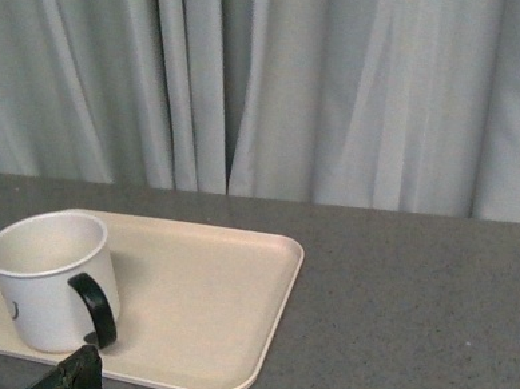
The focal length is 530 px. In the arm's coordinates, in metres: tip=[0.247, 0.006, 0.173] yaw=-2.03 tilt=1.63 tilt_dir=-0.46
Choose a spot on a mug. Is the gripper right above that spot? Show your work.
Mug: at (44, 297)
Where the gripper would land: below the image
Gap right in the image ≈ -0.188 m
Gap up in the image ≈ 0.259 m
Image right, in the arm's axes = (cos(yaw), sin(yaw)) = (cos(-2.03), sin(-2.03)) = (-0.443, -0.896)
Image up, in the arm's axes = (-sin(yaw), cos(yaw)) = (0.896, -0.443)
Move = gap right · image right + gap up · image up = -0.188 · (-0.443, -0.896) + 0.259 · (0.896, -0.443) = (0.315, 0.054) m
Target = tip + move = (0.247, 0.006) + (0.315, 0.054) = (0.562, 0.060) m
Distance to move = √(0.315² + 0.054²) = 0.320 m
Lined up (within 0.02 m)? 0.320 ≥ 0.02, so no
